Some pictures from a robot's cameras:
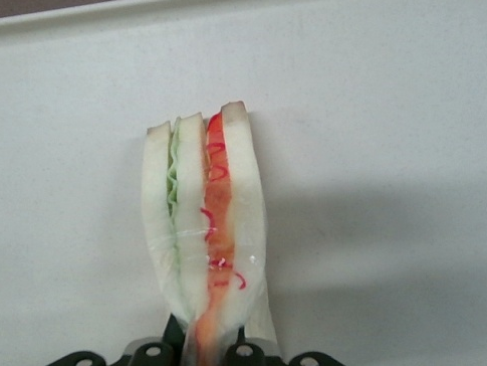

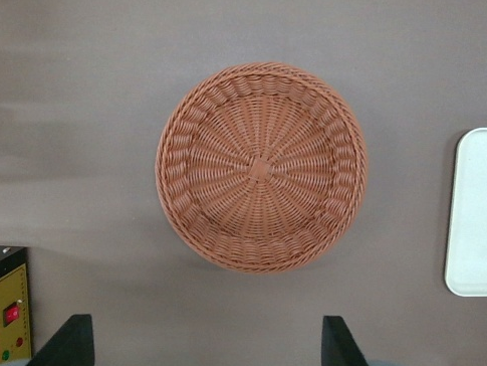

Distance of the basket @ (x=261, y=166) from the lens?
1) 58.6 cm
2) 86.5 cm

1)

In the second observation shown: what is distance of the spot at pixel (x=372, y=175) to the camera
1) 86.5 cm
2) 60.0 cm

2)

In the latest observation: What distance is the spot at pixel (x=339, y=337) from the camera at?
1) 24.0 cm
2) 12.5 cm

2)

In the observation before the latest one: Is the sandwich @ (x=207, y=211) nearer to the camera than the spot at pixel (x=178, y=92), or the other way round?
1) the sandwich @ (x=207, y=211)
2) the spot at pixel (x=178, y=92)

1)

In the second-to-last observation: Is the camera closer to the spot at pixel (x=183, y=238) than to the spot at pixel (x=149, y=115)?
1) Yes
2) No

1)

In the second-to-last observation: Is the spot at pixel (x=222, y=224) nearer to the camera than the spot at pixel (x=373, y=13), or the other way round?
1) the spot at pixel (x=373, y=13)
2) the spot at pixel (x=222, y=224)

2)

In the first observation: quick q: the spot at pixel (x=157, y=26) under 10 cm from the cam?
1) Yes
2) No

2)

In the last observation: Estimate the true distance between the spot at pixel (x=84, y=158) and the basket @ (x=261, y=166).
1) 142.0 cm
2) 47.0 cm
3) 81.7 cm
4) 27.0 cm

4)

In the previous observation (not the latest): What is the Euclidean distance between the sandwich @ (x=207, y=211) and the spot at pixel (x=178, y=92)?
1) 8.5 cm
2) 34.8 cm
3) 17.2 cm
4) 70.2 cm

1)

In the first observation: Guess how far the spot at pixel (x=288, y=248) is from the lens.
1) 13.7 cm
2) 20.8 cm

2)

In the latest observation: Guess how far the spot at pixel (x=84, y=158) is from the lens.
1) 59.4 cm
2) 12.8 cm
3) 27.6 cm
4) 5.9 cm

1)

